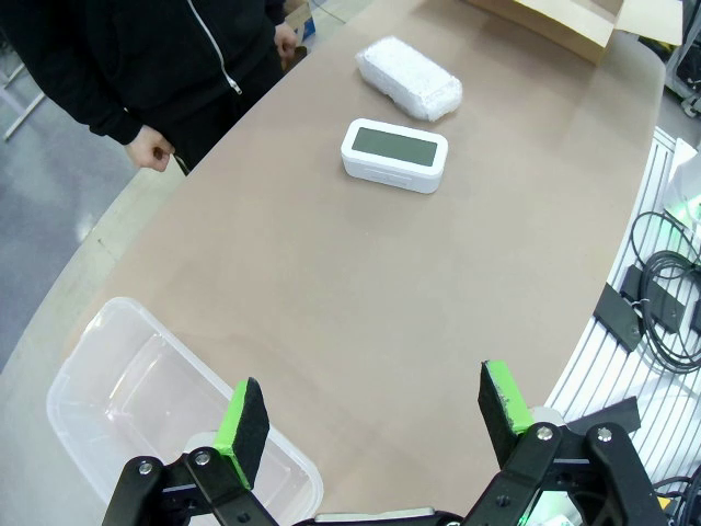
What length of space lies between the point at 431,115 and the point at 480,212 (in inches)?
6.16

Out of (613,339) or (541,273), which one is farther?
(613,339)

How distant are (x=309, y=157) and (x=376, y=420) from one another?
1.215ft

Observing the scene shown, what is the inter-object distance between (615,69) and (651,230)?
0.326 m

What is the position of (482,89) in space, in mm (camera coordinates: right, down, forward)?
(216, -290, 578)

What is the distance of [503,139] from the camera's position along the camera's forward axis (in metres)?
0.543

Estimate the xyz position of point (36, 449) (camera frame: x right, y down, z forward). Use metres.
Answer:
(-1.476, 0.859, 1.296)

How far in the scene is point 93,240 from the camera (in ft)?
5.255

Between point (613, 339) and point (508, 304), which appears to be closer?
point (508, 304)

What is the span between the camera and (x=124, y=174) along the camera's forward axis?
67.15 inches

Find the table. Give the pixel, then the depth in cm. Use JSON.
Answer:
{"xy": [296, 274], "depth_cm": 50.5}

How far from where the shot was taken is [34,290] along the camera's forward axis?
154.1 cm

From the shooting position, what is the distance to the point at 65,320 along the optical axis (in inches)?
58.45

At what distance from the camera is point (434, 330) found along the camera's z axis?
0.468 metres

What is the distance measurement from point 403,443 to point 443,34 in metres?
0.670

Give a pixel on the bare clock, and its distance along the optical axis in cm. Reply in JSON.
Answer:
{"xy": [394, 153], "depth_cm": 49.7}

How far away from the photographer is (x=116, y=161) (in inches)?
68.41

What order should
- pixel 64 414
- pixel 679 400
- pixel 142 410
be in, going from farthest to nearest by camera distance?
pixel 679 400 > pixel 142 410 > pixel 64 414

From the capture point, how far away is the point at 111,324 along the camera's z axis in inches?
16.11
